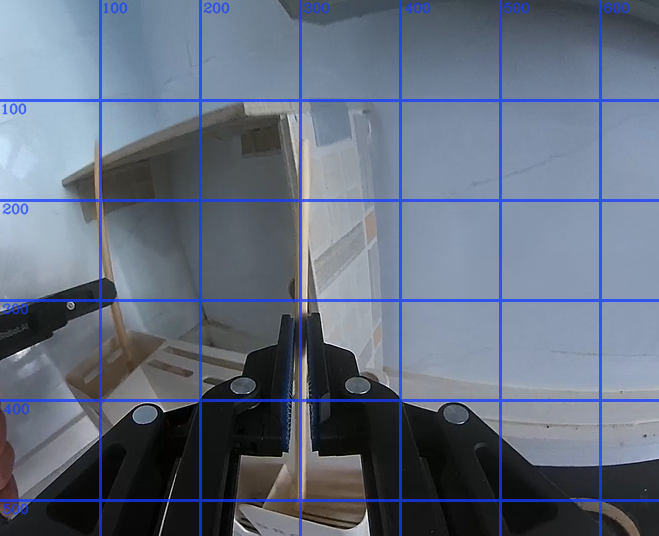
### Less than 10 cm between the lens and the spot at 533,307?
No

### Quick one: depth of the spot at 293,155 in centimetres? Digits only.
13.6

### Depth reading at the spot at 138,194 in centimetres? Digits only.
32.7

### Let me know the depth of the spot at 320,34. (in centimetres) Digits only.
20.1

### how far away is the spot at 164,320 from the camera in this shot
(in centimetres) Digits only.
39.2

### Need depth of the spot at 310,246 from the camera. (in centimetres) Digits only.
15.6

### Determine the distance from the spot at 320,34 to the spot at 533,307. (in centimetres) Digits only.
28.9

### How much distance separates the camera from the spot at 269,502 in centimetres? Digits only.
14.4

